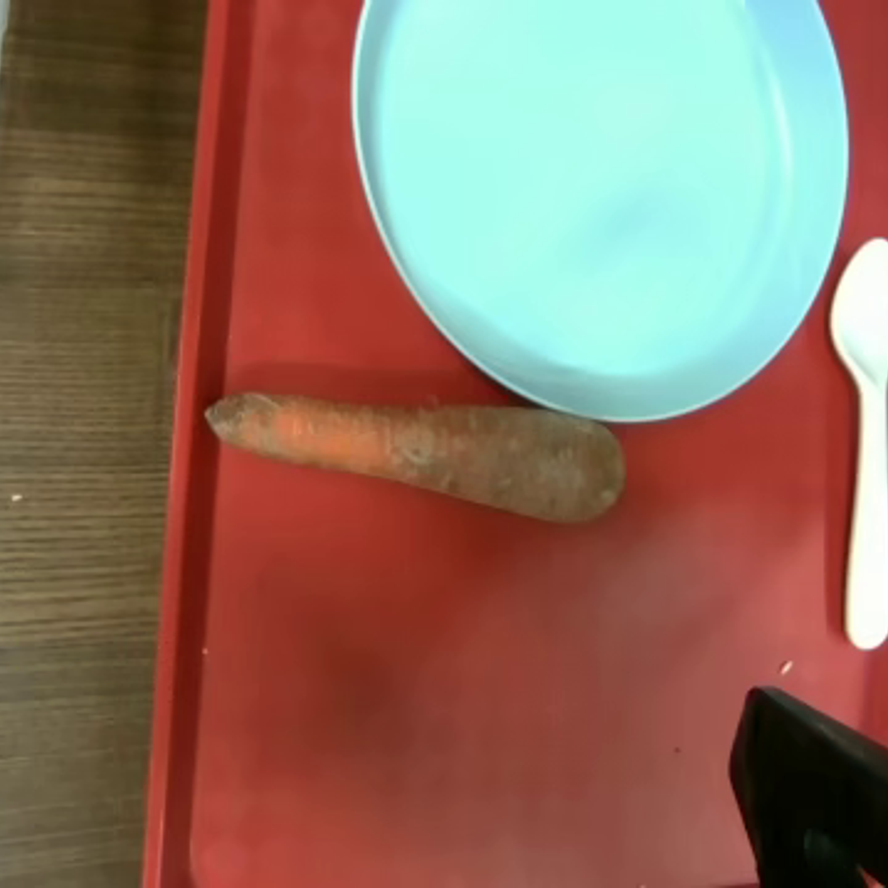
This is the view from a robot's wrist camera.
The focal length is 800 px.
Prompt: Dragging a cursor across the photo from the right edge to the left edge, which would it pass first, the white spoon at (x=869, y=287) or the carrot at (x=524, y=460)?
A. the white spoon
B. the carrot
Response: A

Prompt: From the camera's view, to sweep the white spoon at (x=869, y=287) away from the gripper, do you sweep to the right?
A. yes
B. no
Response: A

